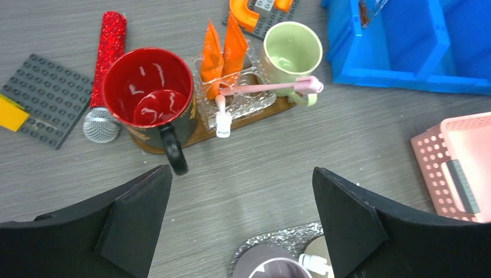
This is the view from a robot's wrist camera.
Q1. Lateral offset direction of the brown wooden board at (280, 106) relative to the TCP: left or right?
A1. Right.

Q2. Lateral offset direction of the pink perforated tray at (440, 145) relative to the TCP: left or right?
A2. Right.

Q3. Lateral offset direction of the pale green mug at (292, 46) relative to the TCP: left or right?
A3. Right.

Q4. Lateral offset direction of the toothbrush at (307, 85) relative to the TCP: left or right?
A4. Right.

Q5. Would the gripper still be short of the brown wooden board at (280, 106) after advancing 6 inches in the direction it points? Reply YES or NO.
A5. YES.

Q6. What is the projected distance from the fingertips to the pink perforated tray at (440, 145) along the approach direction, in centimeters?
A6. 17 centimeters.

